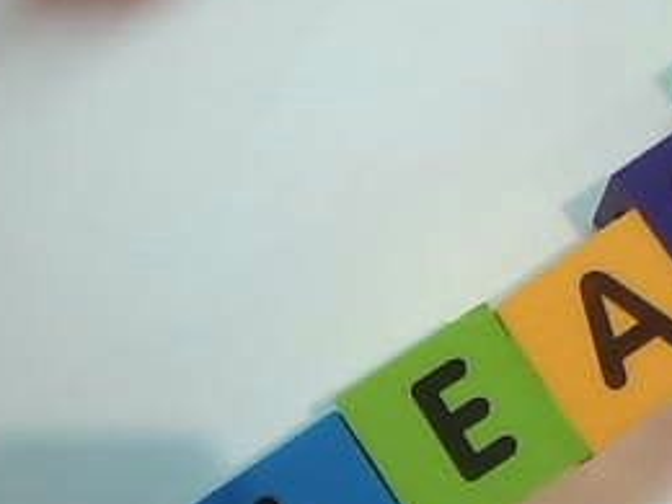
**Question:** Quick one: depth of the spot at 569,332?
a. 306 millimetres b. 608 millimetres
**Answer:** a. 306 millimetres

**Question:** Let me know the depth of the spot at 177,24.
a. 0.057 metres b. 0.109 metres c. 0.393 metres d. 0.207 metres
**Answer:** c. 0.393 metres

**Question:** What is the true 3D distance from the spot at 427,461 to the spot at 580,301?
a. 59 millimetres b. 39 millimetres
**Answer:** a. 59 millimetres

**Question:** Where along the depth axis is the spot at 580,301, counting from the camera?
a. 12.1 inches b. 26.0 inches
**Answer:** a. 12.1 inches

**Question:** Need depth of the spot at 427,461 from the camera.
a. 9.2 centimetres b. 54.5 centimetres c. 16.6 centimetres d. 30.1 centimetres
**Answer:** d. 30.1 centimetres

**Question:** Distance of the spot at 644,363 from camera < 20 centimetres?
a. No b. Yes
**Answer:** a. No

